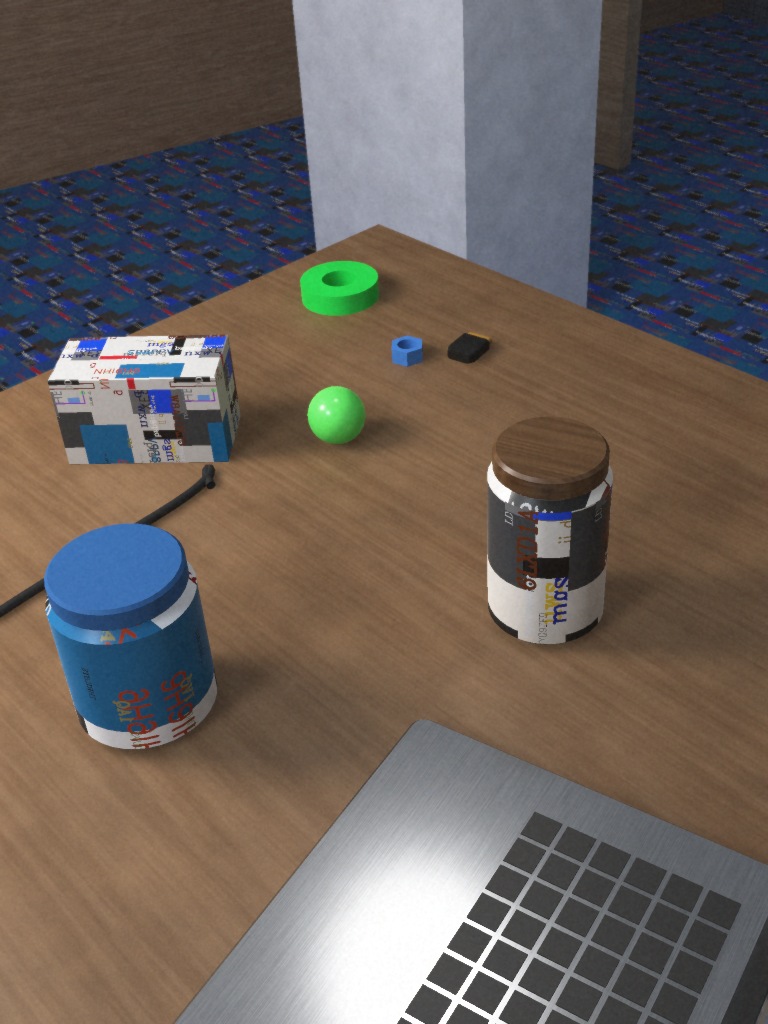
What's the distance to the ball located at (336, 415) from the camera position? Roughly is fine. Write numbers in words.
Answer:
nine hundred nine millimetres
What depth does the camera see the spot at (63, 563) at? Roughly is fine. Write numbers in words.
Answer:
six hundred sixty-nine millimetres
Has the nut located at (407, 351) got more than 620 millimetres of space between it and the camera? True or false?
Answer:
true
Identify the one closer to the camera: the spot at (640, 237) or the spot at (459, 848).
Answer:
the spot at (459, 848)
Depth estimate for the spot at (409, 963), please. Roughly is fine. Write numbers in words.
Answer:
five hundred seventy-two millimetres
